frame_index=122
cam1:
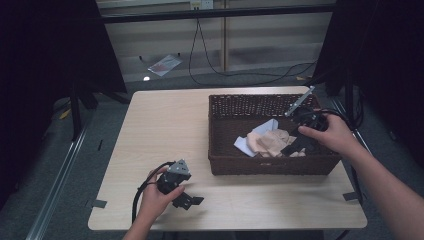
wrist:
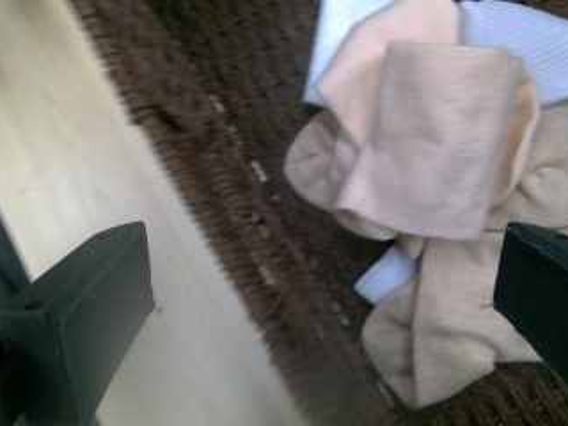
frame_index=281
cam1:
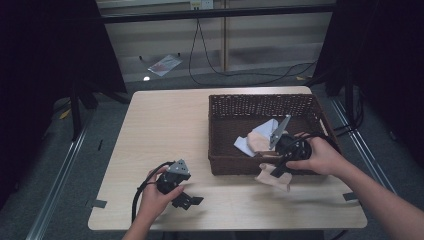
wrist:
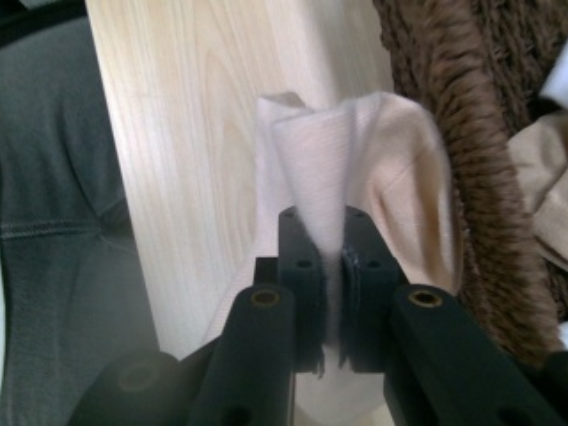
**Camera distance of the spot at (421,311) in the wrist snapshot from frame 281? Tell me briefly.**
Close to 0.067 meters.

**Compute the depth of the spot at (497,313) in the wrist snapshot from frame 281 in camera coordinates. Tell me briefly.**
0.092 meters, roughly.

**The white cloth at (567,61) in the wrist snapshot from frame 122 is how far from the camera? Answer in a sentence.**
I'd say 0.191 meters.

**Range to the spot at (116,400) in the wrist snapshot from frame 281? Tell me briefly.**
About 0.052 meters from the camera.

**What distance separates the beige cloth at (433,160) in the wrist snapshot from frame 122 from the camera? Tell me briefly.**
Somewhere near 0.168 meters.

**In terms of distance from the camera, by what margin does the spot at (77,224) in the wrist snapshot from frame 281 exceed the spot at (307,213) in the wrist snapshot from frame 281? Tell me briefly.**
Just about 0.248 meters.

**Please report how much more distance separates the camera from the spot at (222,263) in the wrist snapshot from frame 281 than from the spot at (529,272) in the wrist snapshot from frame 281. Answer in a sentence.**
That's about 0.130 meters.

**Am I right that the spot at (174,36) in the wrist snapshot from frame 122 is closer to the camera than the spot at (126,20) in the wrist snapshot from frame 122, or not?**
No

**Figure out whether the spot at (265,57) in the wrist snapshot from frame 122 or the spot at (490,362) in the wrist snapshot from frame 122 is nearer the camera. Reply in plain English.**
Should be the spot at (490,362) in the wrist snapshot from frame 122.

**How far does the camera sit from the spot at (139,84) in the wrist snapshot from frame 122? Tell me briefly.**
Roughly 0.144 meters.

